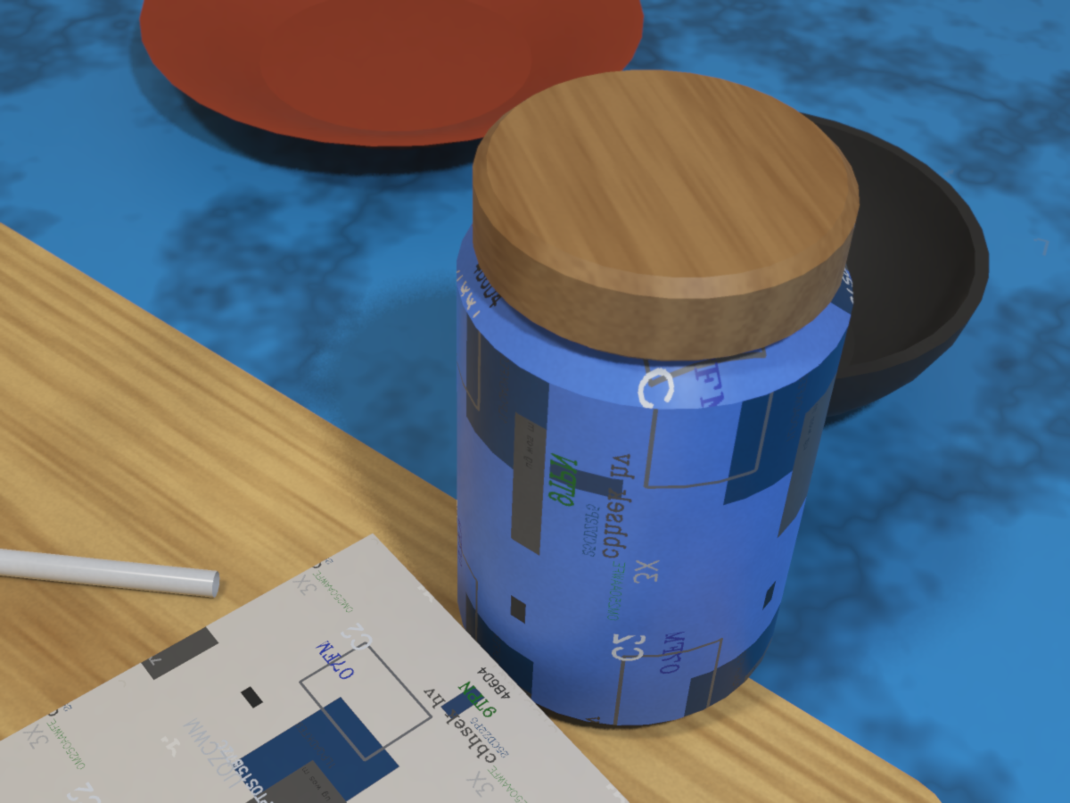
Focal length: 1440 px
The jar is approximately 5.8 centimeters in width.
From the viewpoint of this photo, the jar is 20.2 centimeters away.
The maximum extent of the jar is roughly 11.3 centimeters.
